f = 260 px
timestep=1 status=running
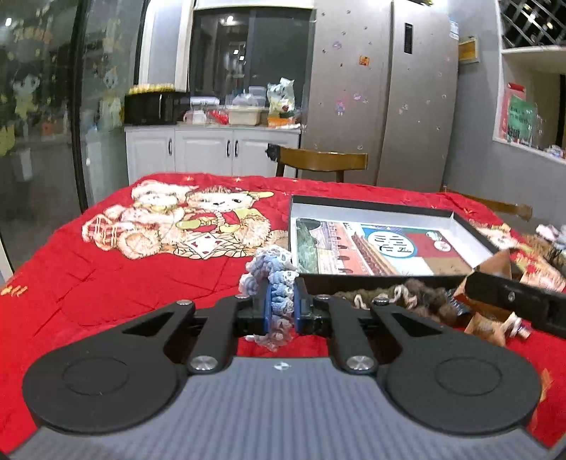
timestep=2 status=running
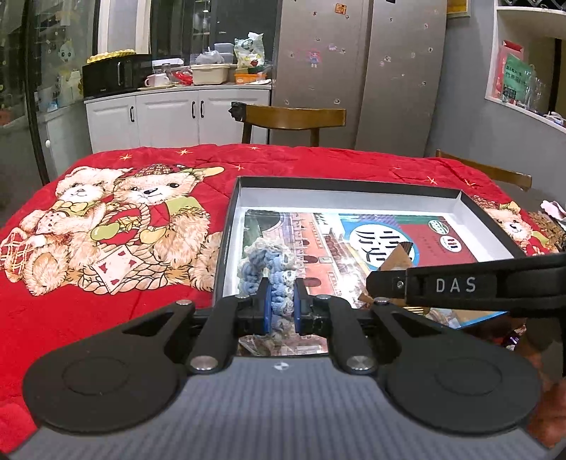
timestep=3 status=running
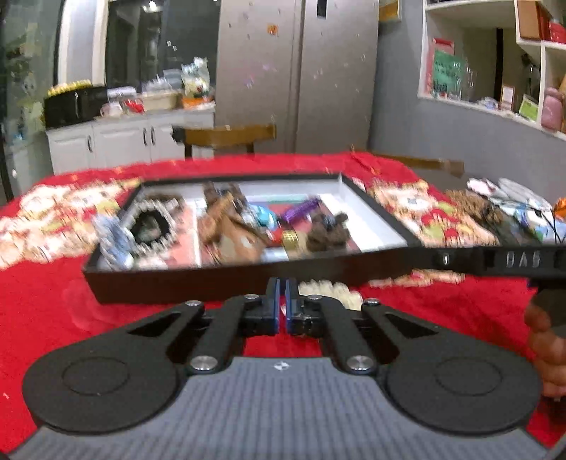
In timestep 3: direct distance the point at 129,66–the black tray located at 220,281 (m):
2.39
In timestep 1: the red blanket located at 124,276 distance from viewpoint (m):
0.26
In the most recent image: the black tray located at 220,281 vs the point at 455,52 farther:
point at 455,52
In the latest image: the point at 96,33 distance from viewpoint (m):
1.35
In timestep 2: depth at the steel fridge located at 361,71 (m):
1.16
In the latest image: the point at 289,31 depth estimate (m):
1.15
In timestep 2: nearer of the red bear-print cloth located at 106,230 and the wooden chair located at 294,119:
red bear-print cloth
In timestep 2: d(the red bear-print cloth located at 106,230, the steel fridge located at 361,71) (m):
1.34
